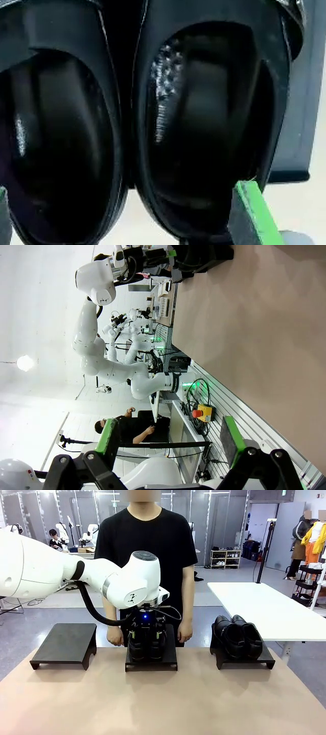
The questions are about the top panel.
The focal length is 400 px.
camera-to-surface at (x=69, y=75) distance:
14.2 centimeters
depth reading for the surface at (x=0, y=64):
13.5 centimeters
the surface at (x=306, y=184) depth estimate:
33.5 centimeters
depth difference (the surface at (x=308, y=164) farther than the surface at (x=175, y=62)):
12.2 centimeters
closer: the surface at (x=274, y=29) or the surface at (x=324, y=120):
The surface at (x=274, y=29)
